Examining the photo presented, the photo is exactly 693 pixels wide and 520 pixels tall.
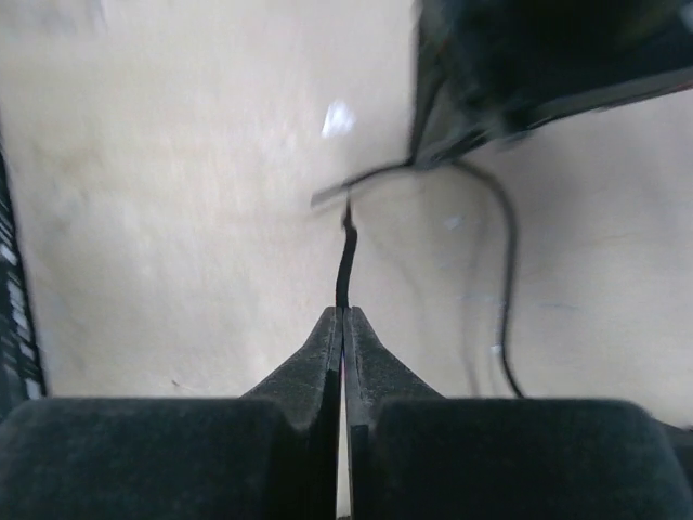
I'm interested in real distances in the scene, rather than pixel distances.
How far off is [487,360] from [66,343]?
220 mm

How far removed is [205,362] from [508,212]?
181 millimetres

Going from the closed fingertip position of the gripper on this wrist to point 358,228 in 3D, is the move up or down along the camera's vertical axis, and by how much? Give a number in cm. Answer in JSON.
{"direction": "up", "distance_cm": 3.5}

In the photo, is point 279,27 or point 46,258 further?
point 279,27

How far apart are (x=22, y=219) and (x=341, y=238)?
0.558 ft

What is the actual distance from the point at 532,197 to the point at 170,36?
0.727 ft

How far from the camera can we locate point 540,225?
258 mm

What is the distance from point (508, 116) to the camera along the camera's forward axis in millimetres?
158

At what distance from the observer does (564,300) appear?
0.832 feet

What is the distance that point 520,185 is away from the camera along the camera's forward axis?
0.261m

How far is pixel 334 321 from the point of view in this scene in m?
0.128

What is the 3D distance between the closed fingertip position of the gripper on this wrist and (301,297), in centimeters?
10.1

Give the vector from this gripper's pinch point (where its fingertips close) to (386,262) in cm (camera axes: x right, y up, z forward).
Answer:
(2.2, 1.6, 10.3)

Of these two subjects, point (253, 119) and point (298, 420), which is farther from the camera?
point (253, 119)

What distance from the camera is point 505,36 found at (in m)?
0.160

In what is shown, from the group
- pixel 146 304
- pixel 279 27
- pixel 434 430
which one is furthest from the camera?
pixel 279 27

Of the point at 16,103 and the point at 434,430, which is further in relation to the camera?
the point at 16,103

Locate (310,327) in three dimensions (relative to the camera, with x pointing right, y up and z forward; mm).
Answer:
(-19, -36, 247)

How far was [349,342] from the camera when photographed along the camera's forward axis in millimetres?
109

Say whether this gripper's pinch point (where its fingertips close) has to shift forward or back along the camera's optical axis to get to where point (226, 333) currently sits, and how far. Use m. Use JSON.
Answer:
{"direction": "forward", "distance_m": 0.095}

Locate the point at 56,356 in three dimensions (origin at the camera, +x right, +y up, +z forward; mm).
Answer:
(-149, -50, 239)

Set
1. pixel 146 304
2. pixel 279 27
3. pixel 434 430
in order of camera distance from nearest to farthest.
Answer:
pixel 434 430 → pixel 146 304 → pixel 279 27

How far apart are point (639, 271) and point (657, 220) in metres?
0.032

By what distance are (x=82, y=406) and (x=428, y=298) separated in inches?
8.89

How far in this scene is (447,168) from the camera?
0.260m

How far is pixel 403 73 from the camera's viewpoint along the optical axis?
0.876 ft

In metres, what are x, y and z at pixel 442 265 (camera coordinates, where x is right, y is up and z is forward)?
(0.052, -0.003, 0.253)
